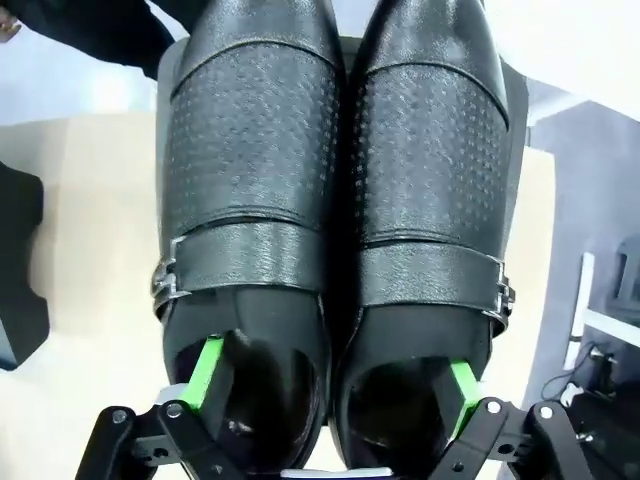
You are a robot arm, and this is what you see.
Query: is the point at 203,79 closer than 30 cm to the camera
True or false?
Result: True.
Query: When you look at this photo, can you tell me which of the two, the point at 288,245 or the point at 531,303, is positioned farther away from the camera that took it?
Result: The point at 531,303.
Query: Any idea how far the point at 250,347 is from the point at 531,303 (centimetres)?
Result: 30.0 cm.
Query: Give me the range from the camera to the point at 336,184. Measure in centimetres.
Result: 13.3 cm.
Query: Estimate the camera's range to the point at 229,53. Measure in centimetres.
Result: 11.7 cm.
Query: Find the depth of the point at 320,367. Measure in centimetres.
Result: 12.2 cm.
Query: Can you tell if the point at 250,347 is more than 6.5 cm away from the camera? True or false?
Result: True.
